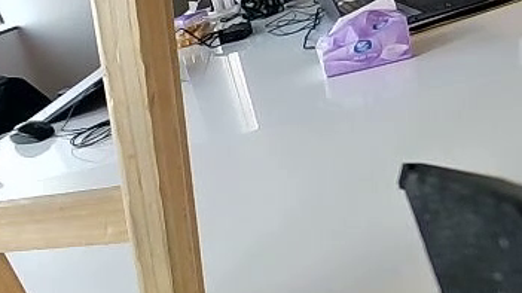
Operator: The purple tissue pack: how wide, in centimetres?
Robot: 8.4 centimeters
